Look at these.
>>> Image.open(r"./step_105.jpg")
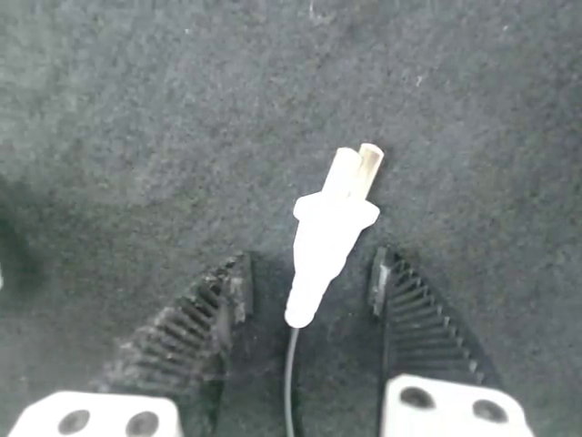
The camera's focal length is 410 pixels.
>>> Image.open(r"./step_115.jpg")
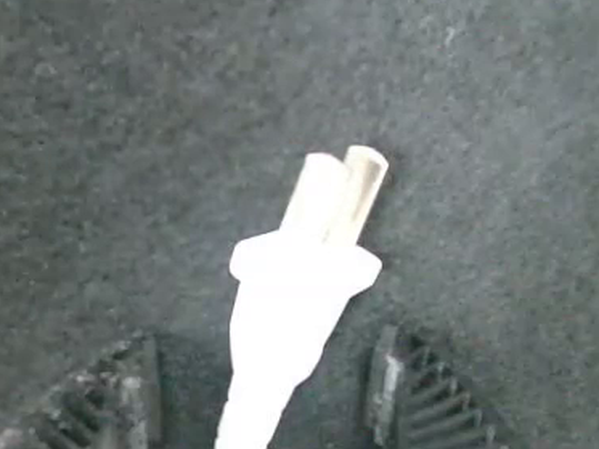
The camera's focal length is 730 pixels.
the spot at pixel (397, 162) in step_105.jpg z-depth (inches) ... 4
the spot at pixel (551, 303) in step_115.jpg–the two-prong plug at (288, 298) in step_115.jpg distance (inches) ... 2
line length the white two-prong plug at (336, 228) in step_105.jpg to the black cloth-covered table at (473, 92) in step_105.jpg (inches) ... 2
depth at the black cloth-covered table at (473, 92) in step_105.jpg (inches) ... 4
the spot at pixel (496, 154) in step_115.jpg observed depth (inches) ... 5
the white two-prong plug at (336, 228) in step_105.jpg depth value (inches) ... 4
